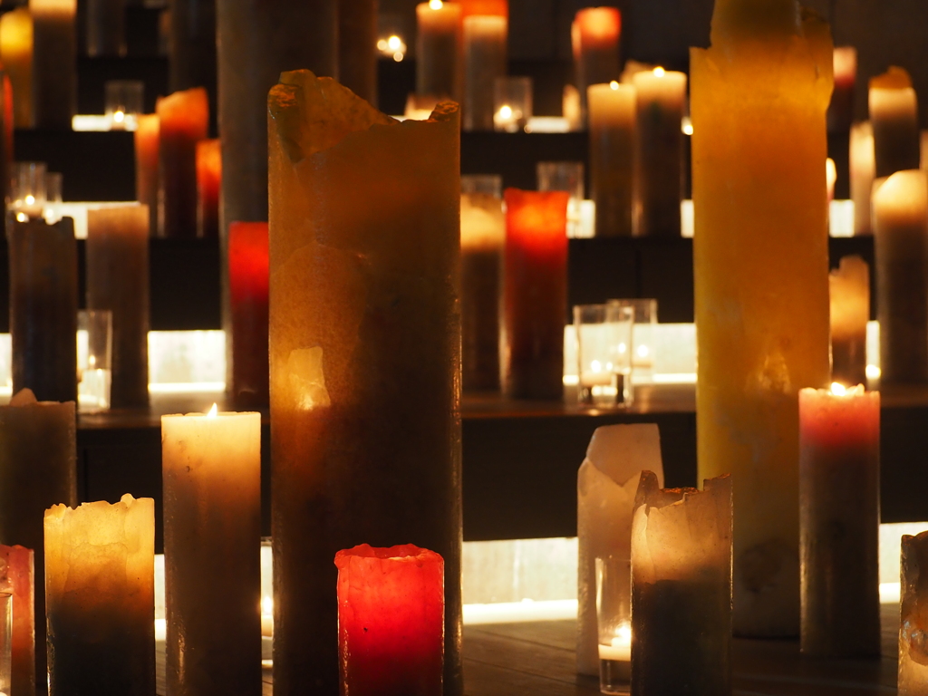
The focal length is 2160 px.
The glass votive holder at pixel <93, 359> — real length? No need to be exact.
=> 0.1 m.
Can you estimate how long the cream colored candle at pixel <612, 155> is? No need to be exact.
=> 0.2 m.
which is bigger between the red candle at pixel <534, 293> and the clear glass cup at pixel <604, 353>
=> The red candle.
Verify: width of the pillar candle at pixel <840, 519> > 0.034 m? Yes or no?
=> Yes.
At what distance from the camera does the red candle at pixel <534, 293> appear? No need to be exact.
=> 2.4 m.
